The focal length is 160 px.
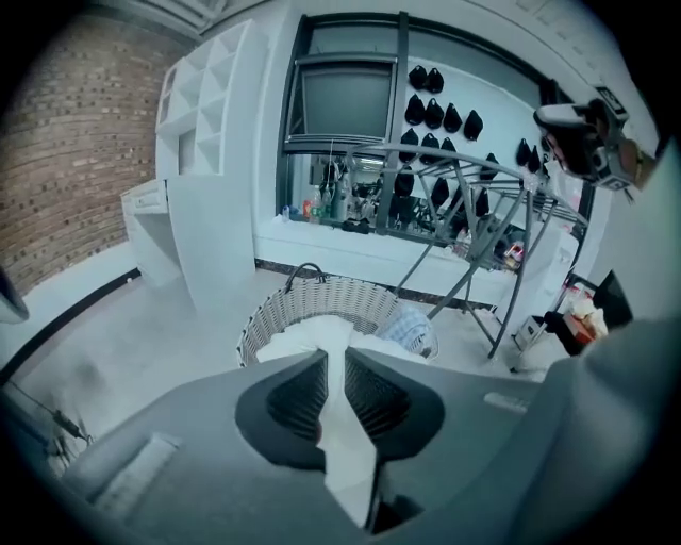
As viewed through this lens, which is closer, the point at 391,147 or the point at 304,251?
the point at 391,147

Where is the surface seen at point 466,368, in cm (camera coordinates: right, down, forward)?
(72.9, 56.2, 66.6)

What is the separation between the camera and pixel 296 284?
1.547 ft

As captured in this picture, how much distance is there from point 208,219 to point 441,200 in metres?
1.64

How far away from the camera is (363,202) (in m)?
1.41

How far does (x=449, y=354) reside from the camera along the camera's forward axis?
2.460 feet

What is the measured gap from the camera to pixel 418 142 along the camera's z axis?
1.00 m

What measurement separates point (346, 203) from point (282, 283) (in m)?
0.94

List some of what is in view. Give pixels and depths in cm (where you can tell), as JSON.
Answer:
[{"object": "basket", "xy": [320, 299], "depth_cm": 54.9}, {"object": "white cloth", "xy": [346, 448]}]

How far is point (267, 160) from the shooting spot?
1.07 metres

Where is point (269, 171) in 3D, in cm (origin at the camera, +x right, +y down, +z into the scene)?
(-54.1, -79.1, 114.4)

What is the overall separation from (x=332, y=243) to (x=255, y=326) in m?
0.90

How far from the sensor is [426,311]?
43.15 inches

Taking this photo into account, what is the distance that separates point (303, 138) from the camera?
1108mm

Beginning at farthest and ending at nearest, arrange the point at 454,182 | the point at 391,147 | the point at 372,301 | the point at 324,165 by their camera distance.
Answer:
the point at 324,165
the point at 454,182
the point at 372,301
the point at 391,147

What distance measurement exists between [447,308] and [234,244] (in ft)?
5.39

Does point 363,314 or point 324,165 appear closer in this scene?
point 363,314

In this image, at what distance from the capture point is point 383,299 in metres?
0.53
